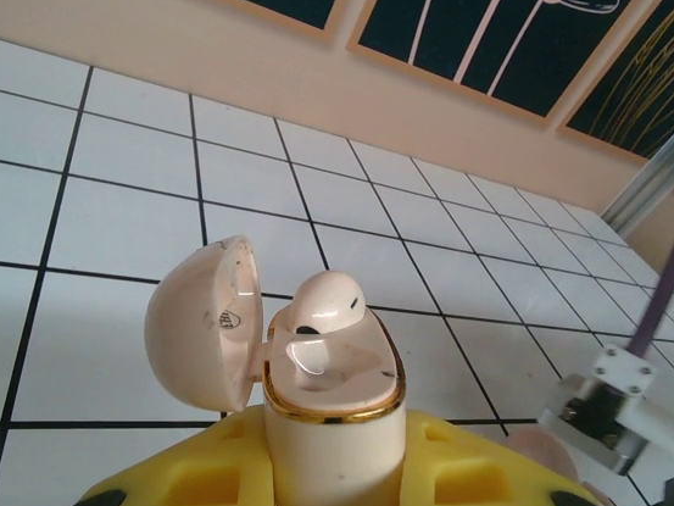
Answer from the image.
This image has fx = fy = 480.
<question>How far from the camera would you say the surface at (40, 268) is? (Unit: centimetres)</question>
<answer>~27.3 cm.</answer>
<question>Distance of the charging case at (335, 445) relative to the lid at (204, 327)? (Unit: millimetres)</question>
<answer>~24 mm.</answer>
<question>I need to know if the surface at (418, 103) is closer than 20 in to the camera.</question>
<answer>No.</answer>
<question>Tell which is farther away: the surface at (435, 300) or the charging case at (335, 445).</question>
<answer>The surface at (435, 300).</answer>
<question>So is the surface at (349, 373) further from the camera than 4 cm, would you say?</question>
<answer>Yes.</answer>
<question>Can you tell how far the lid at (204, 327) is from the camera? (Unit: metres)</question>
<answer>~0.065 m.</answer>
